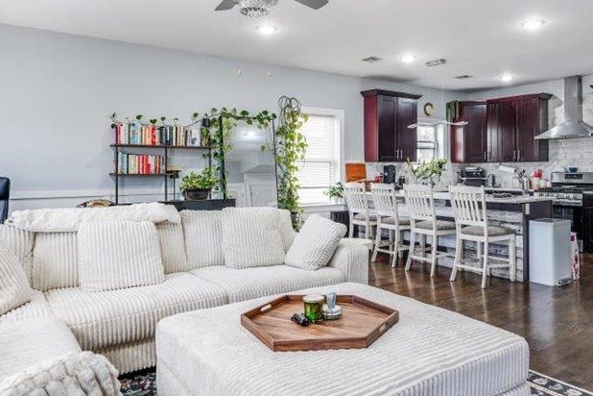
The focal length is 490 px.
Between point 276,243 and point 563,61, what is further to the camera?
point 563,61

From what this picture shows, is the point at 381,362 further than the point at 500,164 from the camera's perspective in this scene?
No

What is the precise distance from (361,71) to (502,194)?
272 cm

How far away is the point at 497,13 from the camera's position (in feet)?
14.1

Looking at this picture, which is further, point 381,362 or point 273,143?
point 273,143

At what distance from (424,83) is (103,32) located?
5078 millimetres

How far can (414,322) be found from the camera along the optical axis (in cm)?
228

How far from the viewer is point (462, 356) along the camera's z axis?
1927 mm

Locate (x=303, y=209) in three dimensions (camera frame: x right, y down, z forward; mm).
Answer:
(126, 127, 6789)

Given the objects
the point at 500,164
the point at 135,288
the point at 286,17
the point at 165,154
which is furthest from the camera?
the point at 500,164

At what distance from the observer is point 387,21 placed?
4574mm

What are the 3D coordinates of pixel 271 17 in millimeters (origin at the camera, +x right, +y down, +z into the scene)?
(-227, -1722, 4508)

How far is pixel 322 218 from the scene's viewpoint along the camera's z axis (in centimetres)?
370

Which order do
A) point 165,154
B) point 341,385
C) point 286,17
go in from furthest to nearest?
1. point 165,154
2. point 286,17
3. point 341,385

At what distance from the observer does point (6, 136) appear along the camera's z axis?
16.2ft

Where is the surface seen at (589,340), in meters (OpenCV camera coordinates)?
(1.99, 0.95, 3.27)

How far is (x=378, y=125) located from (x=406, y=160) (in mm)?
808

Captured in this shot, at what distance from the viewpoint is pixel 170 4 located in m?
4.14

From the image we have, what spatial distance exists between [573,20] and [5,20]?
548 centimetres

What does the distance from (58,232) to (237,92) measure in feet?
11.6

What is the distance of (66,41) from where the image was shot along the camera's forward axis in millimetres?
5169

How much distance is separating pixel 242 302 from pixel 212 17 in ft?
9.36

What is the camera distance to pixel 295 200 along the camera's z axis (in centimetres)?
625
